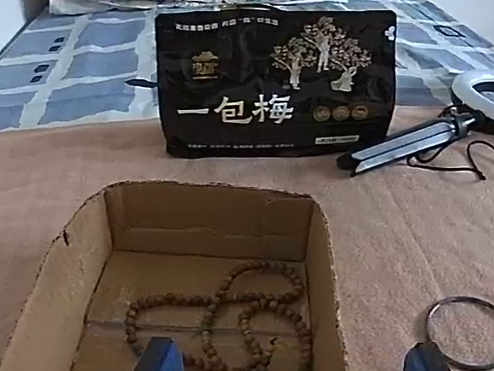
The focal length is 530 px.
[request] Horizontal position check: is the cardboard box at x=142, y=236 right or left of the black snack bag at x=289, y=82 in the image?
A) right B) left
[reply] B)
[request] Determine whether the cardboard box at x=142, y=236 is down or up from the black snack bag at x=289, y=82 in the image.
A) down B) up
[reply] A)
